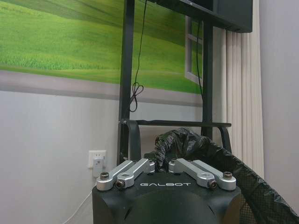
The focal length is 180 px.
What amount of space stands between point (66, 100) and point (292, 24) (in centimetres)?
139.2

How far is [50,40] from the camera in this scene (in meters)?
0.830

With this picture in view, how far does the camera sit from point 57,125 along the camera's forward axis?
0.830m

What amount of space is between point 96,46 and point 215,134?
2.785 ft

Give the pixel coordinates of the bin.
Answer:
[261,196]

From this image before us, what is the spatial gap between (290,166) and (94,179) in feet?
3.776

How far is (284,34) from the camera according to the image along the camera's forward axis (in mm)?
1168

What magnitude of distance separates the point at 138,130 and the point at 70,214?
519mm

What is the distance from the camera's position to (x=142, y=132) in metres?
1.008

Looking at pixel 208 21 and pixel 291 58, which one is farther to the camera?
pixel 291 58

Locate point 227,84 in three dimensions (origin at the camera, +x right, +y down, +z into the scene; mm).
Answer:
(479, -181, 1122)

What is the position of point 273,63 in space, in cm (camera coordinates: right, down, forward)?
(82.9, -33.7, 121.4)

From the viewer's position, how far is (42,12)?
81.9 centimetres

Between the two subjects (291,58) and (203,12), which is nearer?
(203,12)

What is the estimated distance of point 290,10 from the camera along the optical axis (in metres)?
1.150

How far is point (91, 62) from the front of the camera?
903 millimetres

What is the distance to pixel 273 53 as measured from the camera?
4.009ft

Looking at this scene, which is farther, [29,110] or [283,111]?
[283,111]
